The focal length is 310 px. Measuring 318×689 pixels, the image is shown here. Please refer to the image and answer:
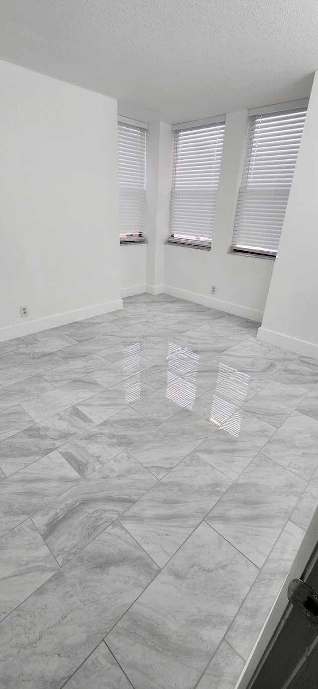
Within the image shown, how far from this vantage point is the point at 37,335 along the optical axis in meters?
3.43

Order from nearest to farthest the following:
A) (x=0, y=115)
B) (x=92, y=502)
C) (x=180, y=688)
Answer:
(x=180, y=688) < (x=92, y=502) < (x=0, y=115)

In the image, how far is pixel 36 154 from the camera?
2961 mm

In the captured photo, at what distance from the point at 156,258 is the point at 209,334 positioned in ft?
6.04

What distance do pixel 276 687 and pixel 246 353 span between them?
2.85 metres

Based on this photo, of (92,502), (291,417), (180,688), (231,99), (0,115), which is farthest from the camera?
(231,99)

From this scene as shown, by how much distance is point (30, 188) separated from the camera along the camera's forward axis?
301 cm

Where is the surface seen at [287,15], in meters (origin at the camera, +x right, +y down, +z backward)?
(0.76, -1.94, -1.80)

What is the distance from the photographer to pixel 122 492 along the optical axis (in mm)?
1588

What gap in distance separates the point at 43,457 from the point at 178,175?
4223mm

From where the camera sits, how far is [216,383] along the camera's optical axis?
8.63ft

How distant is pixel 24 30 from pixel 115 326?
2.57m

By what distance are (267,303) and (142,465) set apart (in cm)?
237

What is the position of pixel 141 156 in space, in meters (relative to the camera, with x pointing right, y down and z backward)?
(-0.25, -2.68, -4.36)

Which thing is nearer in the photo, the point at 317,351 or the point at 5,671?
the point at 5,671

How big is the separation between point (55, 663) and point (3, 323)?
284 centimetres

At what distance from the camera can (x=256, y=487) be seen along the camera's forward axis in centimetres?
165

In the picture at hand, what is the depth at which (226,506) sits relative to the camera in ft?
5.04

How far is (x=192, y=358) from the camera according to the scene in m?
3.05

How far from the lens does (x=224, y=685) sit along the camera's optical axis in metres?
0.95

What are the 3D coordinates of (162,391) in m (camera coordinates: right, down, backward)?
(0.03, 0.39, -2.49)

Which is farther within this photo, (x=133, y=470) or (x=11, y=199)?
(x=11, y=199)

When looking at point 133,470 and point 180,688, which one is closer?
point 180,688
